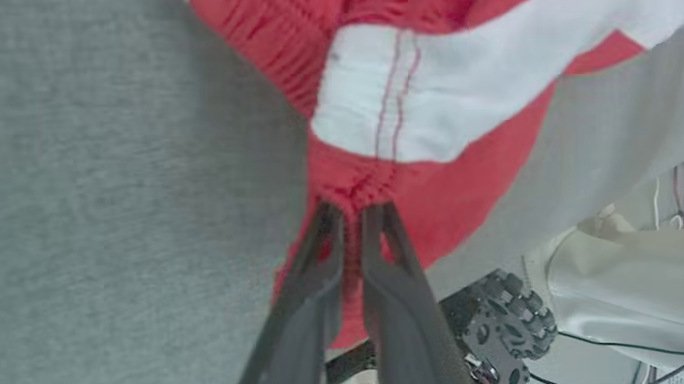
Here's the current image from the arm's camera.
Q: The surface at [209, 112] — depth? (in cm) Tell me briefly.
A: Roughly 15 cm from the viewpoint.
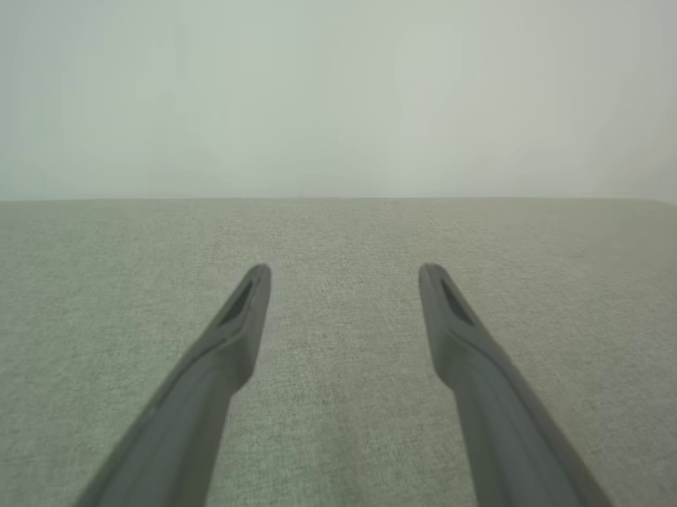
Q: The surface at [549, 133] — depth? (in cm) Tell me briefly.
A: Roughly 62 cm from the viewpoint.
